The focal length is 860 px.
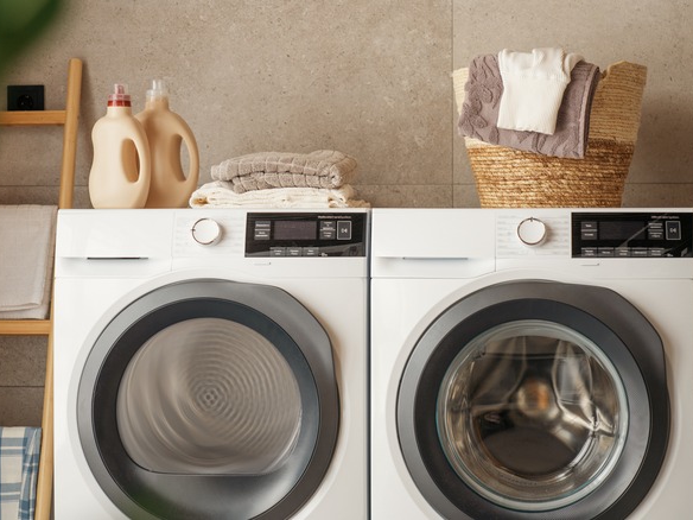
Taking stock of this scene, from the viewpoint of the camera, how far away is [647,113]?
7.88 feet

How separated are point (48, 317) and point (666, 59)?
1886 millimetres

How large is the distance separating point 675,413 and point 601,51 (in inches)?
44.4

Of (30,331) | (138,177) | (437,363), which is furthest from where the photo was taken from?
(30,331)

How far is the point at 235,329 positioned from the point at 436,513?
1.81 feet

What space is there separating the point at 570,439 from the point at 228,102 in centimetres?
139

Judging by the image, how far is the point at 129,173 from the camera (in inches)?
78.6

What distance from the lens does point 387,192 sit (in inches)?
97.3

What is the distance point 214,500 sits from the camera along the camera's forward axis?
1754 mm

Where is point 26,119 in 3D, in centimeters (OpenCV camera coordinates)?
(-92, -41, 248)

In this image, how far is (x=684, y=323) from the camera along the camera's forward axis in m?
1.72

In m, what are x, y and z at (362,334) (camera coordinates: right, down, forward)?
(0.03, 0.15, 1.77)

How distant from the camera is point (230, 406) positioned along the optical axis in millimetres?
1790

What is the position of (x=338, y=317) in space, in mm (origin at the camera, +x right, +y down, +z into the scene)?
(-16, 119, 1773)

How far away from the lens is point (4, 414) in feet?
8.50

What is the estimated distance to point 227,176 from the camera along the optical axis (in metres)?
2.01

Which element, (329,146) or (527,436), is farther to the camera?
(329,146)

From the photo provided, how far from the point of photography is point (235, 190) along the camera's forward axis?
202cm

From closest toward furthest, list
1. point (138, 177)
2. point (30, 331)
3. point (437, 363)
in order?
point (437, 363)
point (138, 177)
point (30, 331)

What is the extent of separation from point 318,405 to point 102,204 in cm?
70

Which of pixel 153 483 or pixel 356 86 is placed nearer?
pixel 153 483

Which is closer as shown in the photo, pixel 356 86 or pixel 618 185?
pixel 618 185

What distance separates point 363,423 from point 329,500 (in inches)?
6.7
